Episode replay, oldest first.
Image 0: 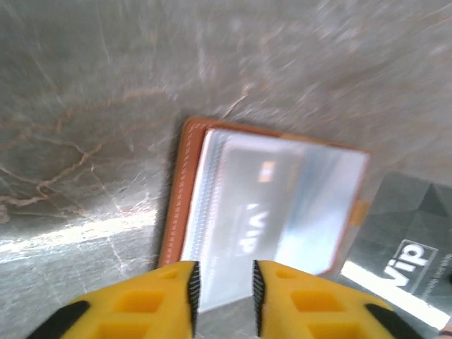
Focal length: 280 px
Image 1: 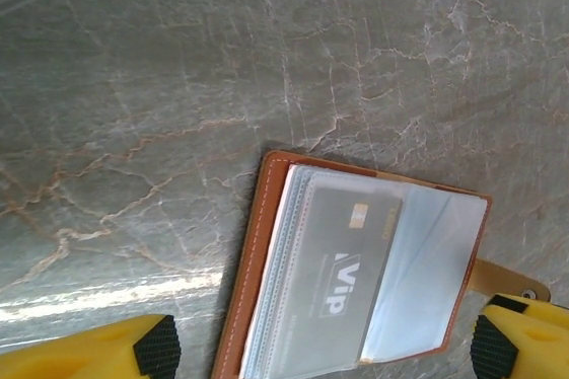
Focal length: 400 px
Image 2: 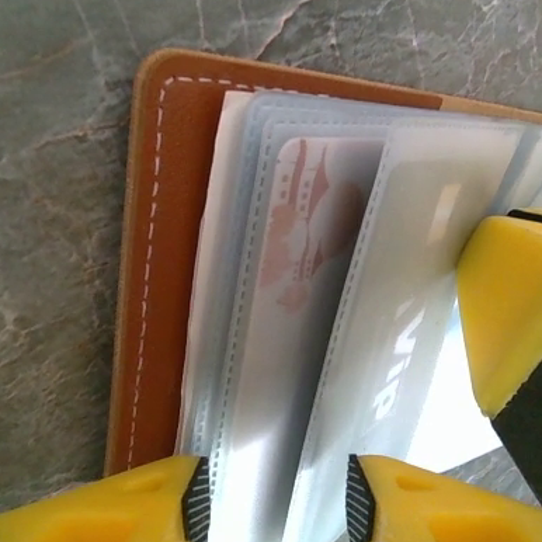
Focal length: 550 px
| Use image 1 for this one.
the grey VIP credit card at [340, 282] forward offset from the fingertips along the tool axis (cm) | 7 |
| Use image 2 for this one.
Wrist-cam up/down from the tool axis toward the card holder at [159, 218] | up |
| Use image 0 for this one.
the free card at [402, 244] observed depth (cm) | 13 |
